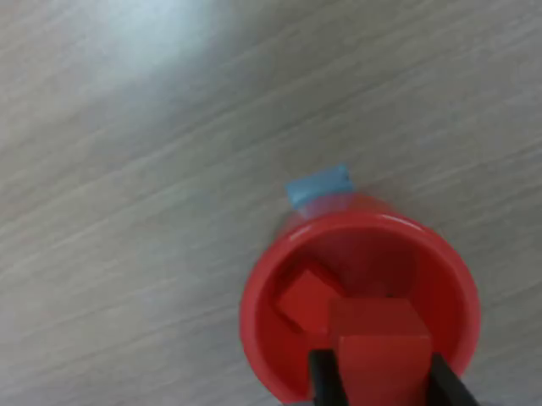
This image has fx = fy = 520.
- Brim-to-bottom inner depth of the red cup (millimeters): 70
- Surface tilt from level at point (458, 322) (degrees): 81
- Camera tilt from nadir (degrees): 14
